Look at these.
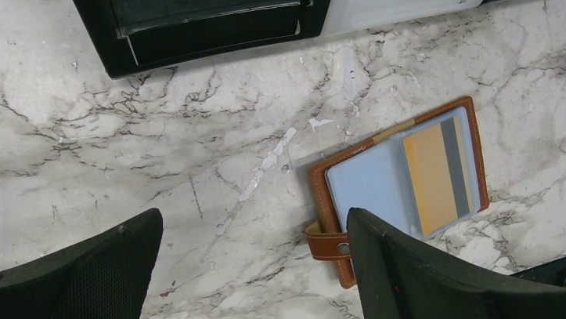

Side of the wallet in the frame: right.
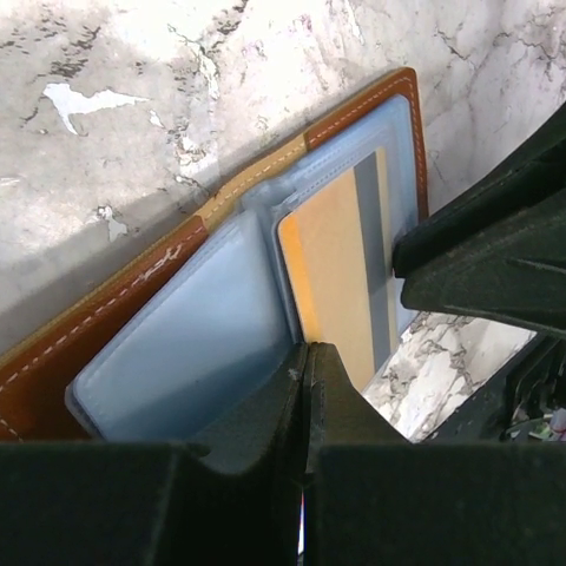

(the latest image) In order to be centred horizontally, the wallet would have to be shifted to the right.
